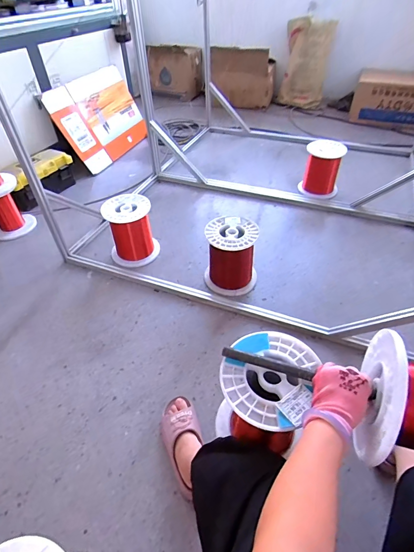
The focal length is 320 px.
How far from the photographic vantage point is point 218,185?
175.5 cm

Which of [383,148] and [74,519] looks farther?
[383,148]

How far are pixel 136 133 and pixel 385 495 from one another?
7.316ft

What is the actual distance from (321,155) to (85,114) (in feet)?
4.593

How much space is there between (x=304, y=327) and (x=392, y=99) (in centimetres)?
200.1

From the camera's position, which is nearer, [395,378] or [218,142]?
[395,378]

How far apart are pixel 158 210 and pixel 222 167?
60.1 centimetres

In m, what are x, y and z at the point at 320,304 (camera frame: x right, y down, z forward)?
(0.419, 0.104, 1.184)

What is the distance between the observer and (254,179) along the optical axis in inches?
73.95

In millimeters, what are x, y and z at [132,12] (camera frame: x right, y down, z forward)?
(-324, -1152, 1399)

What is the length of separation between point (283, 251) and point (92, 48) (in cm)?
184.0

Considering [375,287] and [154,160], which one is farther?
[154,160]

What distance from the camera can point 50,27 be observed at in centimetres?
173.7

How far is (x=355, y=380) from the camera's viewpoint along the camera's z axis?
46.7 cm

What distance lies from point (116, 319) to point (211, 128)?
1.749m

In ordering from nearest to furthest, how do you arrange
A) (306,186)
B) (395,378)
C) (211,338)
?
(395,378) → (211,338) → (306,186)

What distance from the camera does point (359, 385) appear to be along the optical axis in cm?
46.3

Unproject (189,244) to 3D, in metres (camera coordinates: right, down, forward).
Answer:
(-0.078, -0.141, 1.448)

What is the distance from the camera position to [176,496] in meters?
0.770

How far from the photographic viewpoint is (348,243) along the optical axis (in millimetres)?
1341

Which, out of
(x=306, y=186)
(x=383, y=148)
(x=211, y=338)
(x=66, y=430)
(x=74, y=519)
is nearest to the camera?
(x=74, y=519)

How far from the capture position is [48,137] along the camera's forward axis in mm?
1813

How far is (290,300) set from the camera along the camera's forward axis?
120.5 cm
